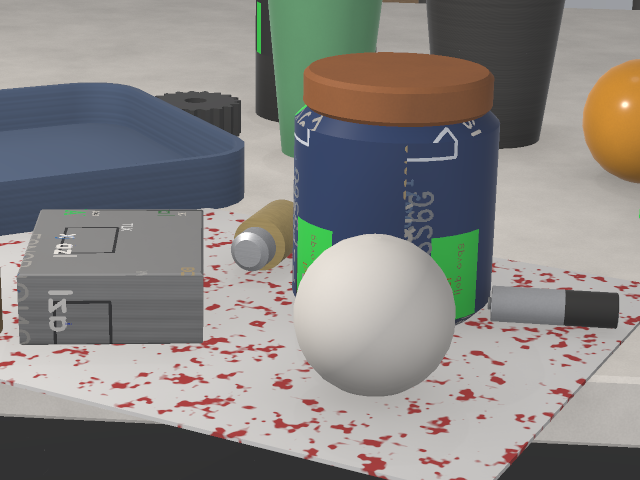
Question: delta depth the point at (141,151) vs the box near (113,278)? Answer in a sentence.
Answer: In this image, the point at (141,151) is behind the box near (113,278) by roughly 283 millimeters.

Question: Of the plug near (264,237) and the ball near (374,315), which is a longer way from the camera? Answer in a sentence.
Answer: Of the plug near (264,237) and the ball near (374,315), the one farther from the camera is the plug.

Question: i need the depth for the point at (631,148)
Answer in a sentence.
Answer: From the lens, the point at (631,148) is about 784 millimeters away.

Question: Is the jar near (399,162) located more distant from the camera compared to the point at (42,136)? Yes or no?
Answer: no

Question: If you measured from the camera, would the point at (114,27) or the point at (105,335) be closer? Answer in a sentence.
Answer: Between the point at (114,27) and the point at (105,335), the one closer to the camera is the point at (105,335).

